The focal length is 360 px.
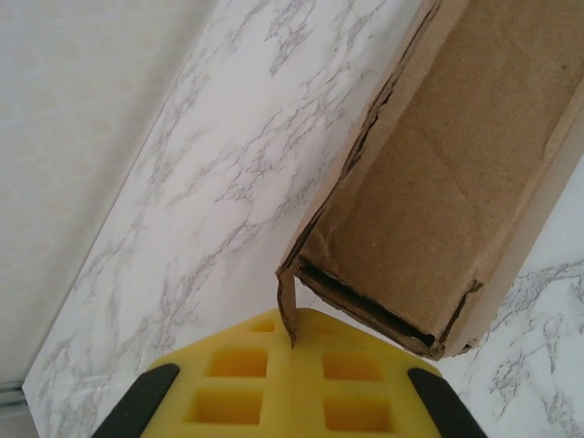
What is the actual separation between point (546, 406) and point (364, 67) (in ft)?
0.948

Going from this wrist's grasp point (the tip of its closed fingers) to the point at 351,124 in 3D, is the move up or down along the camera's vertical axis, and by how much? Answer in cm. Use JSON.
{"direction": "up", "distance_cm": 11.4}

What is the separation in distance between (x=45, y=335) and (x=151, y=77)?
16.59 inches

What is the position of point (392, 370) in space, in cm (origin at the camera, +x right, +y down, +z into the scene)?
(1.8, 2.7, 6.3)

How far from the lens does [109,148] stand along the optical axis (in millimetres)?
503

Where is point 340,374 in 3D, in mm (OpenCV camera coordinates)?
(10, 32, 72)

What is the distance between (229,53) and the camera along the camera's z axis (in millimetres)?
447

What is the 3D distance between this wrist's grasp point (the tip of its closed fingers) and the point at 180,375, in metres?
0.040

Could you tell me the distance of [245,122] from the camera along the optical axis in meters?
0.400

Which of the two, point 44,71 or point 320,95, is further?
point 44,71

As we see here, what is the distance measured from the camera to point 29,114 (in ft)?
1.372

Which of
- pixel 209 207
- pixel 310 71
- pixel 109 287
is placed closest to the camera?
pixel 310 71

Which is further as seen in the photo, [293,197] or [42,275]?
[42,275]

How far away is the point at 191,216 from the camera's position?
41.2 cm

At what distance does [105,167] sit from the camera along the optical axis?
51.1 cm

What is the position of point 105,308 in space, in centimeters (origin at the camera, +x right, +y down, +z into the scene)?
(-24.1, 11.9, 46.1)

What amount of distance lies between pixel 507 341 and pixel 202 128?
37.9cm

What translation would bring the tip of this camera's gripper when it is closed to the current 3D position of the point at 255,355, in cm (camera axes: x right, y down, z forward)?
(-0.8, -0.2, -2.5)

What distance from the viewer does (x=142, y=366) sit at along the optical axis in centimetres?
39.6

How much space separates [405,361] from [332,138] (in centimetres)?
28.4

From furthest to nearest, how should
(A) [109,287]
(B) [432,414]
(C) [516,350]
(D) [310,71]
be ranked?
(A) [109,287]
(D) [310,71]
(C) [516,350]
(B) [432,414]

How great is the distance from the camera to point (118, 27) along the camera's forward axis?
0.443 metres

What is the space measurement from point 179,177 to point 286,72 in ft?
0.590

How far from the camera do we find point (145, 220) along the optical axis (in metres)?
0.459

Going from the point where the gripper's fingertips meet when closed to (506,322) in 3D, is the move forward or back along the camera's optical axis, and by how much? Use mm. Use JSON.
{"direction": "forward", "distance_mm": 129}

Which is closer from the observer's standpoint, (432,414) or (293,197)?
(432,414)

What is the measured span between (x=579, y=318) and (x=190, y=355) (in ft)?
0.770
